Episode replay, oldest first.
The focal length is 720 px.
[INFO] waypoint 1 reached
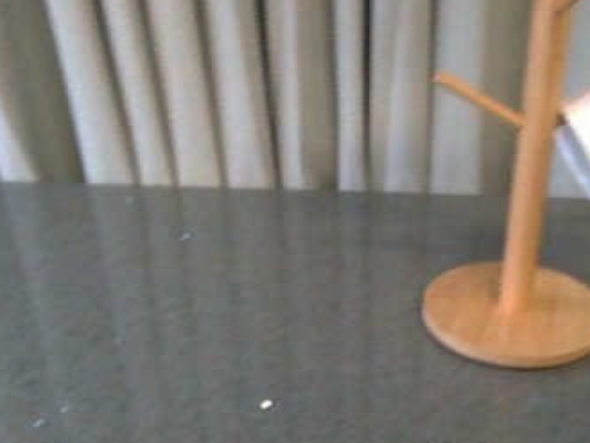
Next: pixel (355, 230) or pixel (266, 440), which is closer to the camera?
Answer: pixel (266, 440)
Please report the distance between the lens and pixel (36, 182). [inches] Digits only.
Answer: 30.3
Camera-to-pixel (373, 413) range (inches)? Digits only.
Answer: 15.8
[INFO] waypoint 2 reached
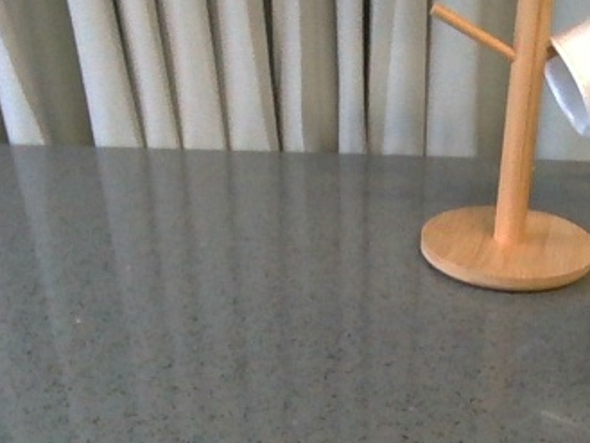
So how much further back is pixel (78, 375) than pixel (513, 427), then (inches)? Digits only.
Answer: 2.2
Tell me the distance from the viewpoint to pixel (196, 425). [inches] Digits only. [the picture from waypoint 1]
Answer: 15.8
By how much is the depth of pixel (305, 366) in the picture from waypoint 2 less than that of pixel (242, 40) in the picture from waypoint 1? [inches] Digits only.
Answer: 10.6
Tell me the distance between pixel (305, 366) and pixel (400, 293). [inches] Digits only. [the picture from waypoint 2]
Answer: 4.1
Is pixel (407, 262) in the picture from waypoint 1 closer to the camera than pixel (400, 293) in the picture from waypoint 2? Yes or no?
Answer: No
